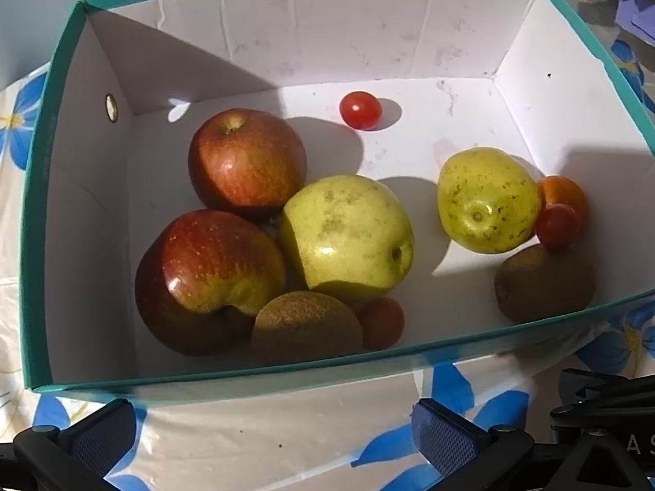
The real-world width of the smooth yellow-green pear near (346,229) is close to 57 millimetres.
